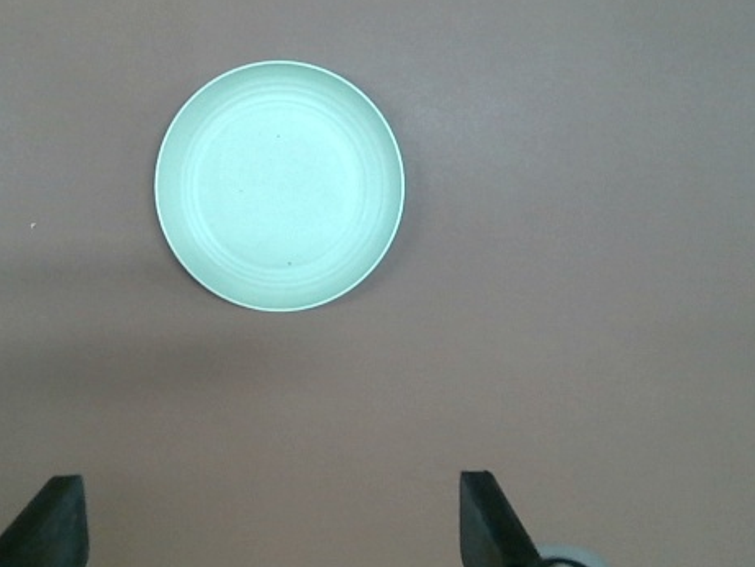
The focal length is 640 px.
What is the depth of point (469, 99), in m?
0.587
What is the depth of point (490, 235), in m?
0.602
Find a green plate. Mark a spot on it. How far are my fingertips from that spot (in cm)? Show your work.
Where the fingertips would meet: pixel (273, 485), depth ≈ 16.4 cm
Green plate: pixel (280, 185), depth ≈ 58.8 cm
Forward = object depth - fingertip depth = 58.8 - 16.4 = 42.4 cm
Right of the fingertips ≈ -2.1 cm
Down from the fingertips ≈ -12.4 cm
Straight-line distance = √(forward² + right² + down²) = √(42.4² + (-2.1)² + (-12.4)²) = 44.2 cm
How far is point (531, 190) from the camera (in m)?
0.599
